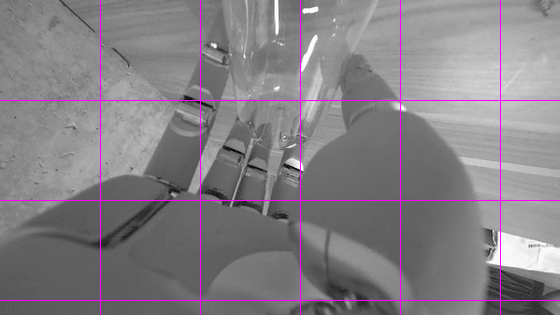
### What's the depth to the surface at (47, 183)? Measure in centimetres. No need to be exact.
About 33 centimeters from the camera.

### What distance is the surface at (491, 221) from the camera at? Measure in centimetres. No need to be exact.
40 centimeters, roughly.

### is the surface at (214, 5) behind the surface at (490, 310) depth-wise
No

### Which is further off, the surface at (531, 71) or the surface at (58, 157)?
That would be the surface at (58, 157).

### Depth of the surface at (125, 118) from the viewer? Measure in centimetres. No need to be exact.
The camera is 40 centimeters from the surface at (125, 118).

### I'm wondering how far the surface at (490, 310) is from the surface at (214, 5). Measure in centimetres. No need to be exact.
That's roughly 171 centimeters.

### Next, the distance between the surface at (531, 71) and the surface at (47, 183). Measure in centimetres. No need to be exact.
approx 56 centimeters

